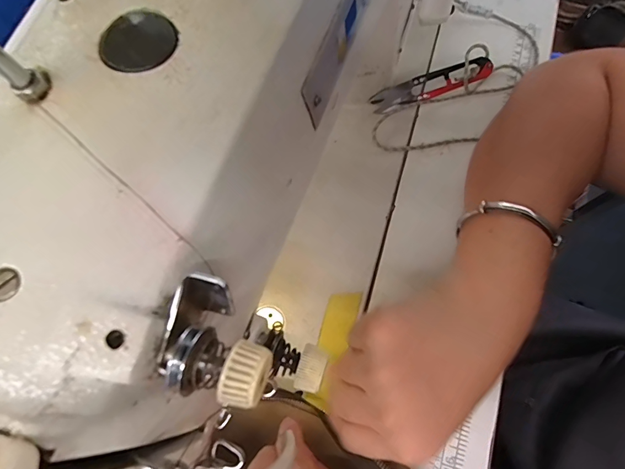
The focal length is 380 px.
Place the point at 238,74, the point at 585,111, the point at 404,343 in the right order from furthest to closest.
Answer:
the point at 585,111 > the point at 404,343 > the point at 238,74

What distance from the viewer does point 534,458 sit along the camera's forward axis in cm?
33.3

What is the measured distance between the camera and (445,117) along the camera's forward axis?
1.136 ft

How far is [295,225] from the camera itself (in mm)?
324

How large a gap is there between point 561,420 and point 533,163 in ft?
0.775

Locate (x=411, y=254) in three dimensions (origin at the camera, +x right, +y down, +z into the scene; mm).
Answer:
(83, 17, 308)

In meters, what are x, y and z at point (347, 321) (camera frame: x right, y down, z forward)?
(0.029, 0.070, 0.300)

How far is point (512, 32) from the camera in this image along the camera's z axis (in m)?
0.365

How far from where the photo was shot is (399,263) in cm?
30.8

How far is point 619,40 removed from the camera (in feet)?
1.695

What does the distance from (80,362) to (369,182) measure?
0.913 ft

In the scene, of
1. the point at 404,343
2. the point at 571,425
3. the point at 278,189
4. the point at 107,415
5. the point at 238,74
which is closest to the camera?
the point at 107,415

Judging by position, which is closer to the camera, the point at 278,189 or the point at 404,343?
the point at 278,189

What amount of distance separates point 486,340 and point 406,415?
58 millimetres

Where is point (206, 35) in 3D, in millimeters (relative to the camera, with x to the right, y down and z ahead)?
(-30, -57, 110)

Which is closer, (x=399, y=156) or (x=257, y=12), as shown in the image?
(x=257, y=12)

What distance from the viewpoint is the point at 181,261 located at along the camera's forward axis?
9.9 centimetres

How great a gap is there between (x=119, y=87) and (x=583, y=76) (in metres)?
0.295

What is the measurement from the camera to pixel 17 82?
0.103 m

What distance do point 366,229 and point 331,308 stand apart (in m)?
0.073

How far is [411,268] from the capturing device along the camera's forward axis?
11.99 inches

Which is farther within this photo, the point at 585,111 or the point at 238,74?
the point at 585,111

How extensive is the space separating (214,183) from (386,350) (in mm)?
128
